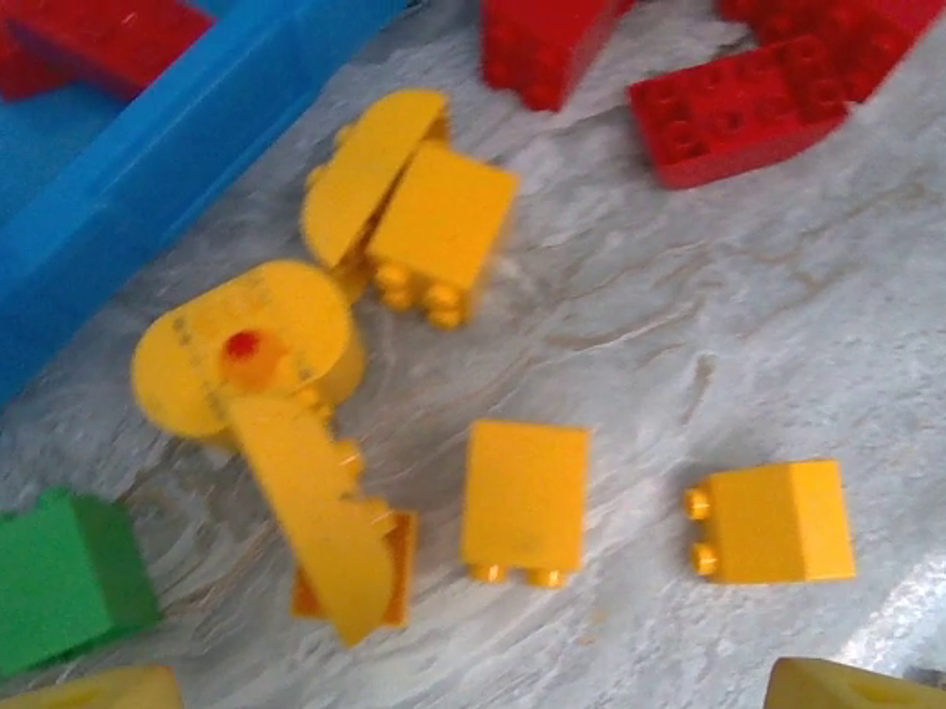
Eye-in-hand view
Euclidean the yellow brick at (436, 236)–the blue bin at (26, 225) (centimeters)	10.5
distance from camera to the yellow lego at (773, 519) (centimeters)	19.0
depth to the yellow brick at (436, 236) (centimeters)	20.2
